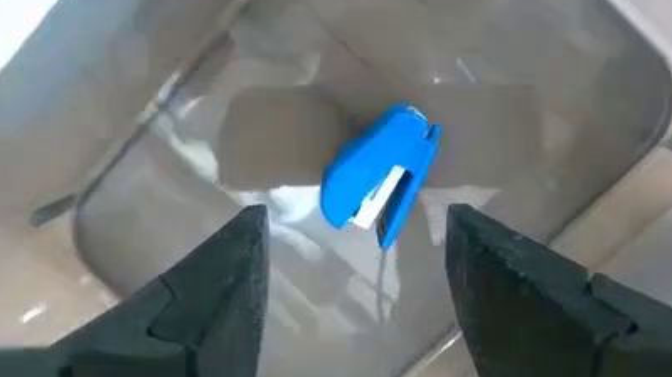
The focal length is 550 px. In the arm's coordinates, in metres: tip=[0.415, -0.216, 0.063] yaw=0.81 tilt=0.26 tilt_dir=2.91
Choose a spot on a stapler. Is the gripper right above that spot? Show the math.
Stapler: at (374, 177)
Spot straight below the gripper: (377, 187)
Offset right in the picture ≈ -0.001 m
Offset up in the picture ≈ 0.003 m
Picture right, in the arm's axes = (cos(yaw), sin(yaw)) = (cos(0.81), sin(0.81)) = (0.689, 0.724)
Picture up, in the arm's axes = (-sin(yaw), cos(yaw)) = (-0.724, 0.689)
Move = offset right × picture right + offset up × picture up = -0.001 × (0.689, 0.724) + 0.003 × (-0.724, 0.689) = (-0.003, 0.001) m
Target = tip + move = (0.415, -0.216) + (-0.003, 0.001) = (0.412, -0.215) m
Length of the move = √((-0.003)² + 0.001²) = 0.003 m
Lined up (within 0.02 m)? 0.003 < 0.02, so yes
